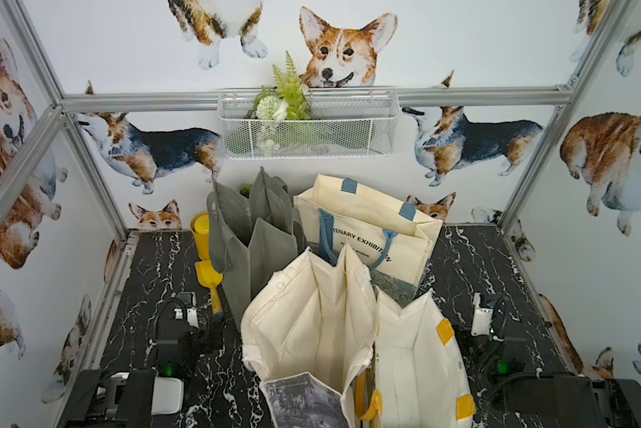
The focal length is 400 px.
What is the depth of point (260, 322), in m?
0.807
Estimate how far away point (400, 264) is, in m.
0.940
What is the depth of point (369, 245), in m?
0.962
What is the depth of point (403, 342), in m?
0.932
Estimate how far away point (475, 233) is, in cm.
123.9
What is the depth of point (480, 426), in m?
0.864
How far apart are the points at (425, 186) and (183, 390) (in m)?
0.856
